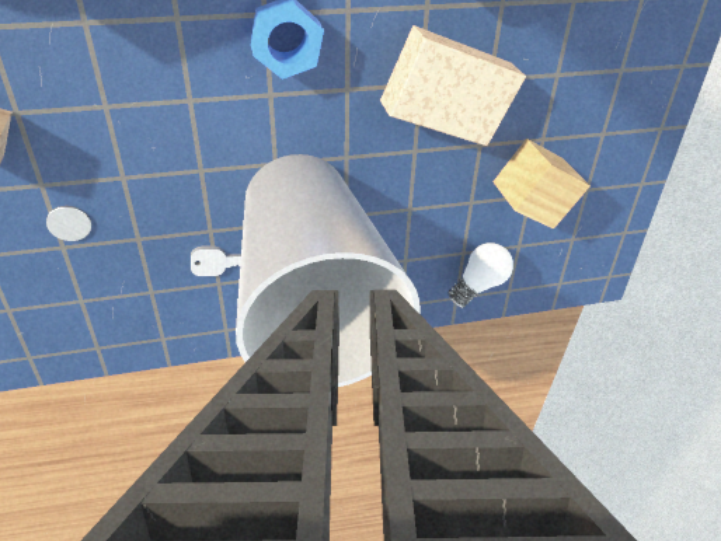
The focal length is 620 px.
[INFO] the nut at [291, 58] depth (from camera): 0.32 meters
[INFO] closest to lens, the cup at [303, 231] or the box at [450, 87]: The cup
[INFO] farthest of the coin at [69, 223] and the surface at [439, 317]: The surface at [439, 317]
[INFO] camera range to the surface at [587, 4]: 0.34 meters
